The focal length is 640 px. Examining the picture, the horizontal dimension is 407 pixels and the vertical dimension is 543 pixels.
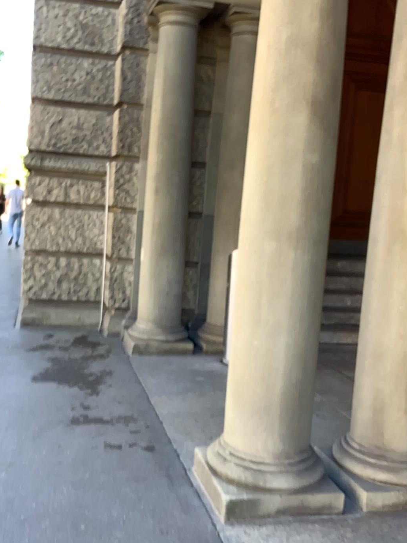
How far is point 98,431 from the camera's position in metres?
3.81

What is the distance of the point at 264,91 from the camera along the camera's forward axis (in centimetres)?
282

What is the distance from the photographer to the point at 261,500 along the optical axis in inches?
115

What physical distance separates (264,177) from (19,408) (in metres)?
2.34

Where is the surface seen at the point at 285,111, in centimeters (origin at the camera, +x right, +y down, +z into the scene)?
(36, -70, 280)

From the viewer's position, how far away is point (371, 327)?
3185mm

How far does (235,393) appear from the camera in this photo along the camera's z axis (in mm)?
3033

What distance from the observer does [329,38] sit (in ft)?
9.17

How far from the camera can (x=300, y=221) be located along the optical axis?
286cm

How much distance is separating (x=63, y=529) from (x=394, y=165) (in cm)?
222

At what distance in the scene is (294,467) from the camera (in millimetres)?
3002

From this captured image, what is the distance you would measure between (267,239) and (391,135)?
82cm

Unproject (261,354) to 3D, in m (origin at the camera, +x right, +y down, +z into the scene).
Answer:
(0.26, 0.38, 2.90)

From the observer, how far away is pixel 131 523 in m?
2.77

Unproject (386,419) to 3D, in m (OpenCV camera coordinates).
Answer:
(0.89, 0.73, 3.16)

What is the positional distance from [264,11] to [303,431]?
194cm
